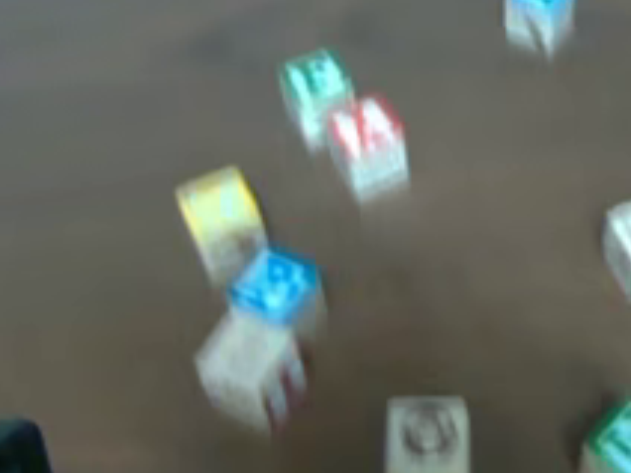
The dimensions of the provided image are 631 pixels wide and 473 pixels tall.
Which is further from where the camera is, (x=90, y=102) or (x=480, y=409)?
(x=90, y=102)

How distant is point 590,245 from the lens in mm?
450

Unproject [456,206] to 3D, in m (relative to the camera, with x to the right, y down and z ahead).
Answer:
(0.070, -0.015, 0.476)

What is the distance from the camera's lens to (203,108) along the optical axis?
1.774 ft

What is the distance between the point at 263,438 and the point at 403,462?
7.2 cm

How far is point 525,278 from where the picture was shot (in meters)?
0.444

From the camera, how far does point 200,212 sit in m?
0.456

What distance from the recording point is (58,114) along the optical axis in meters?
0.552

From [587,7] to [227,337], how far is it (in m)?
0.296

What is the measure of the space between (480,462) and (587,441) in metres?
0.045

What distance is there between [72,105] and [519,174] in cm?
24.6

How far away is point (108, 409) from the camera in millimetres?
438

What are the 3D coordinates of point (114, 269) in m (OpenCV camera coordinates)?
(-0.090, 0.014, 0.482)

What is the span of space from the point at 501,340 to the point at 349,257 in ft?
0.277

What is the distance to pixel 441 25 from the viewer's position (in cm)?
55.8

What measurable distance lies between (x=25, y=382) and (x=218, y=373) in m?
0.096

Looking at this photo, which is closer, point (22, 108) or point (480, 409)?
point (480, 409)

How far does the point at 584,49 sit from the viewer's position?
1.739 ft

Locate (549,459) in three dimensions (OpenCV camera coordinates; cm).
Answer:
(9.5, 9.0, 39.0)

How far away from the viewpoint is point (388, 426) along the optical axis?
1.350ft
